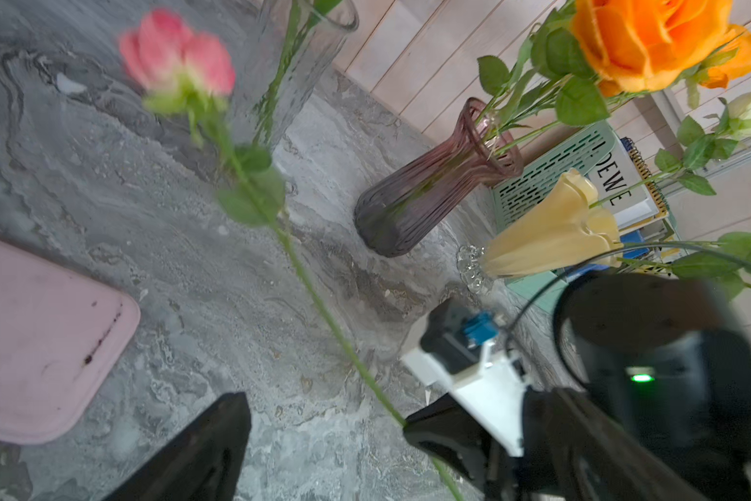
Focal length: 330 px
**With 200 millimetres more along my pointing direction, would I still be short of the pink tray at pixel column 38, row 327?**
no

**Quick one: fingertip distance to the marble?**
331 millimetres

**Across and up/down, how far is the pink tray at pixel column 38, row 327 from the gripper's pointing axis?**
left by 226 millimetres / down by 63 millimetres

